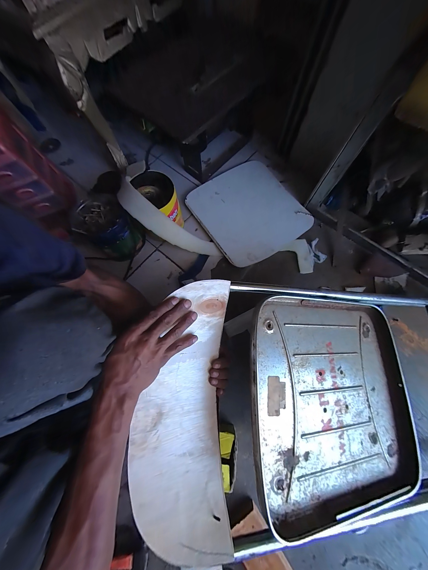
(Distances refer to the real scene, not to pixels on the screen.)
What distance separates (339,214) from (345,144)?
25.5cm

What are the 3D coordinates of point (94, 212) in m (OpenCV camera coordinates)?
(-0.355, -0.215, 0.541)

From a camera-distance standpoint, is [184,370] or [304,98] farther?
[304,98]

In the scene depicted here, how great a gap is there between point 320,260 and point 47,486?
76.4cm

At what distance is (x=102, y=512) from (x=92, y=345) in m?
0.191

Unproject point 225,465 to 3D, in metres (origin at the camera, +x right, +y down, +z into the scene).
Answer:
(0.028, 0.440, 0.442)

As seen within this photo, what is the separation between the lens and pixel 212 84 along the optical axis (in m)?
0.532

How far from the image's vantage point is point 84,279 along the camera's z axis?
0.965 feet

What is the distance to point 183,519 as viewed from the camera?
27.4 cm

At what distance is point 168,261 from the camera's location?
2.062 feet

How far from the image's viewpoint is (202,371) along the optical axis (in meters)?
0.363

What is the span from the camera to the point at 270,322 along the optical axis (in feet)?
1.210

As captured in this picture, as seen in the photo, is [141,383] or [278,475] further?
[278,475]

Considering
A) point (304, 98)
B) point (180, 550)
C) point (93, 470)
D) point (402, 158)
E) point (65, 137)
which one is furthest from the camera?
point (65, 137)

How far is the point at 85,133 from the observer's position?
2.426ft

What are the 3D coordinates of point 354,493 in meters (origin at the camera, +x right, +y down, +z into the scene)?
(0.259, 0.382, 0.334)

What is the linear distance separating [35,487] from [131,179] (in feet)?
2.028

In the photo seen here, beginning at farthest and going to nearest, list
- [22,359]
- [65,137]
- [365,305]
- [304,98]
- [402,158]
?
1. [65,137]
2. [304,98]
3. [402,158]
4. [365,305]
5. [22,359]

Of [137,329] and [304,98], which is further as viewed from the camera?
[304,98]

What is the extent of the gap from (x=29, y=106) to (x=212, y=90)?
76.1cm

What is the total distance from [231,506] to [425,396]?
0.600m

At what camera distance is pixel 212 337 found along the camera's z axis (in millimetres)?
370

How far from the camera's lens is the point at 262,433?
312 mm
